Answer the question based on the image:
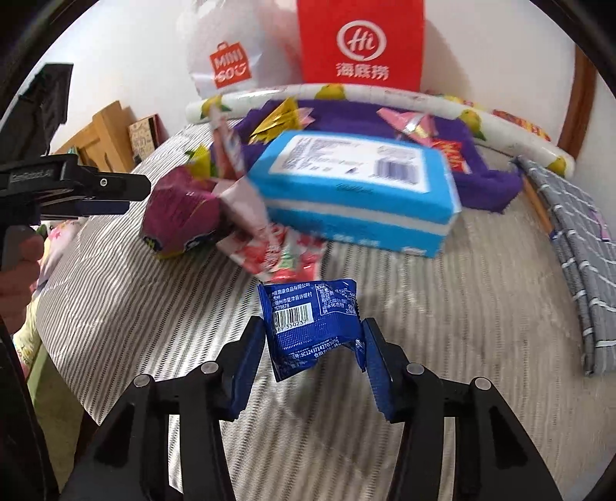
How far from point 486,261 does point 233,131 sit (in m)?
0.23

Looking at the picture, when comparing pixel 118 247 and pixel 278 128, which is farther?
pixel 278 128

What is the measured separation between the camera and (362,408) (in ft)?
0.39

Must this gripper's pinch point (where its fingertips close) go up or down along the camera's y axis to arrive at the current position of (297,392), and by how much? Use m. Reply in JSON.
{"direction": "down", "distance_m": 0.042}

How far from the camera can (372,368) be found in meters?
0.10

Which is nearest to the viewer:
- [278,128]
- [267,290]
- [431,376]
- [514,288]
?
[431,376]

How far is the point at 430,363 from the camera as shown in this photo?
0.13 metres

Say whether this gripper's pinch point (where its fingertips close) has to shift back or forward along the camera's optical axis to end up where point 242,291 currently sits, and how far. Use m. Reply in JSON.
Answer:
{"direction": "forward", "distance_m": 0.042}

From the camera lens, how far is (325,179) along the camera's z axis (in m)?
0.15

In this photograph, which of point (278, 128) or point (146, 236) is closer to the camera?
point (146, 236)

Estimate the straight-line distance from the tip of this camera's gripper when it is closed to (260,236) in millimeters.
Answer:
74

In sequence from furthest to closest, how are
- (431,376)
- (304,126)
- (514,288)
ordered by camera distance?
(304,126)
(514,288)
(431,376)

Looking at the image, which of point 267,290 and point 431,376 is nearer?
point 431,376

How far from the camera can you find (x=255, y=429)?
0.371 ft

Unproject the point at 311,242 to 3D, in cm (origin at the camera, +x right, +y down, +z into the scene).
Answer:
(-0.1, -1.5, 18.4)

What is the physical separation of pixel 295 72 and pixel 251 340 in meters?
0.51

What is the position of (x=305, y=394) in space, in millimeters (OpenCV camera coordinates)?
(-4, 79, 126)

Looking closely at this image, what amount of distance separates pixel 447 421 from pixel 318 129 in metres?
0.39

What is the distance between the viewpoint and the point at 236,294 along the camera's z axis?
17.0cm

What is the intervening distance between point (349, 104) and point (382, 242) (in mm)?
300

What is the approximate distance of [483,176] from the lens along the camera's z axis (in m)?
0.20

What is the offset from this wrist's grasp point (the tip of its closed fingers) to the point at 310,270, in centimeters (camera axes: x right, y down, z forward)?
(-0.2, -3.1, 2.8)

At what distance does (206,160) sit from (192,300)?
0.12 metres

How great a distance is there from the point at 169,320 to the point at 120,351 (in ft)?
0.20

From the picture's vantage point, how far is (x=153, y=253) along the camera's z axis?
0.20 m

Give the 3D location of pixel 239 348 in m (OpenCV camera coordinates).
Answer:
(-0.029, 0.035, 0.088)

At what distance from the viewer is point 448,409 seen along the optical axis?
0.198ft
